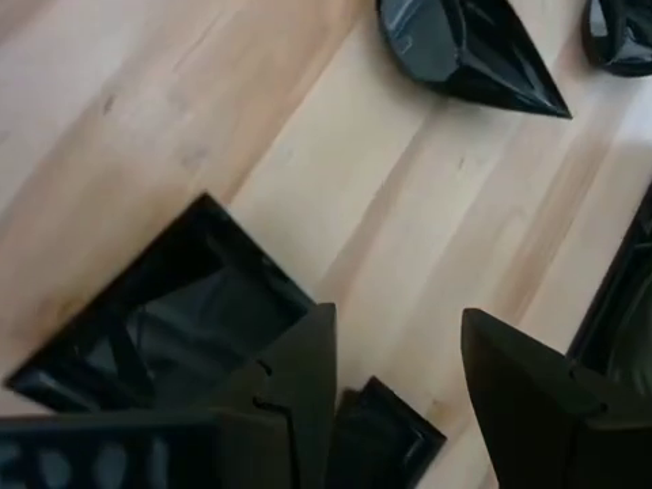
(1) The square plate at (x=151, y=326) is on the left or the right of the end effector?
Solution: Left
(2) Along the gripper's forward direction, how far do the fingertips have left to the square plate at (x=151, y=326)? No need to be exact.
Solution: 7 millimeters
